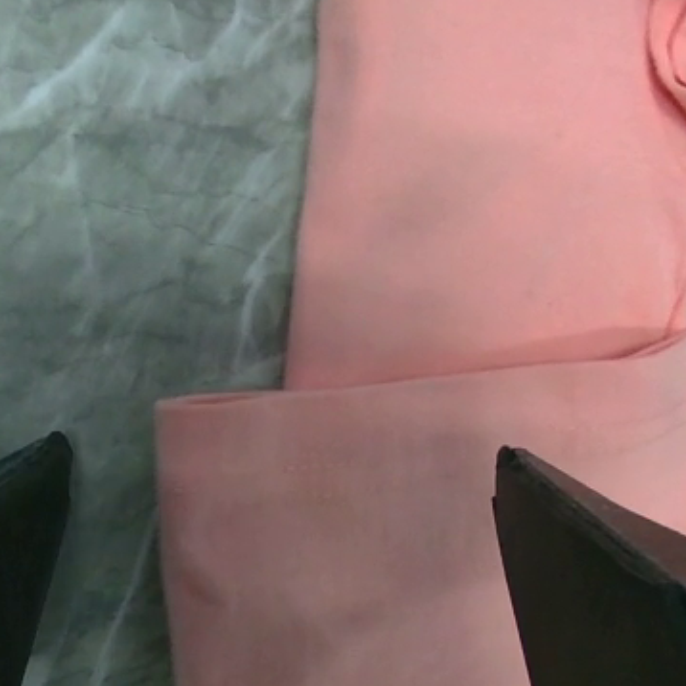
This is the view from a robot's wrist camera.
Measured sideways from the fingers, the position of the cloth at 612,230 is 8.4 centimetres to the right.
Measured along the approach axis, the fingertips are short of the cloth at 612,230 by 7.2 centimetres.
